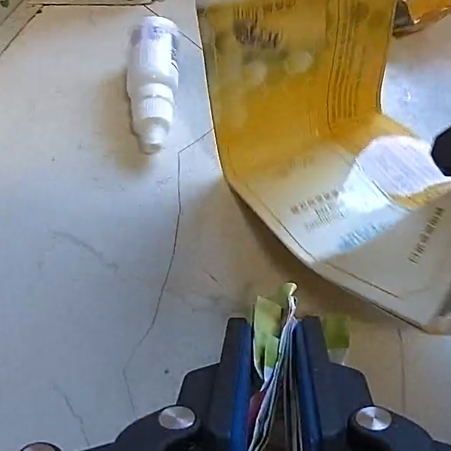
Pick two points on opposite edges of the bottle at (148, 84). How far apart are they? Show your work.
Physical size ≈ 2.4 cm
Endpoints: (126, 84), (177, 84)
Apparent size = 177 - 126 = 51 px
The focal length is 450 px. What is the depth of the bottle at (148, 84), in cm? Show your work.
Depth = focal length × physical size / apparent size = 450 × 2.4 / 51 = 21.2 cm
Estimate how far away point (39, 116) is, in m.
0.198
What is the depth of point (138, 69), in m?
0.195
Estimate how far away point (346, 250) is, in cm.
15.2
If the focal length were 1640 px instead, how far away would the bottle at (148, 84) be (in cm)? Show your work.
Depth = focal length × physical size / apparent size = 1640 × 2.4 / 51 = 77.2 cm
